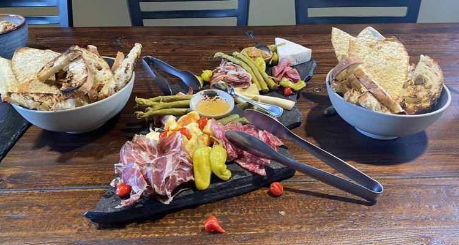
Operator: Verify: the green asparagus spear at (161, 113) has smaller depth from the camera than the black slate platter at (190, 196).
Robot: no
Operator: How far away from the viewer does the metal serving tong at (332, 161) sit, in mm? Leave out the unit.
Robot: 677
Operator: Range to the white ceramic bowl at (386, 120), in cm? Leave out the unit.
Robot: 67.9
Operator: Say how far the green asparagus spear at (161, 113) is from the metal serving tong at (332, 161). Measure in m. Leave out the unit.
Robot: 0.302
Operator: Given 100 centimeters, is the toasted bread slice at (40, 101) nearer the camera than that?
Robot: yes
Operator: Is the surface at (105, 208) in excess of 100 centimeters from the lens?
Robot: no
